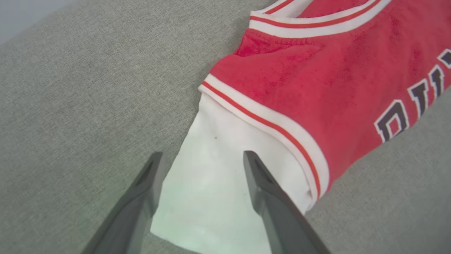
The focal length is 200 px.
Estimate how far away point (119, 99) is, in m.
0.18
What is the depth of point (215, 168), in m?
0.15
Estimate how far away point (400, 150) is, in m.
0.20
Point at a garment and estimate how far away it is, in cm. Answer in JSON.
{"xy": [344, 62], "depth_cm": 15.7}
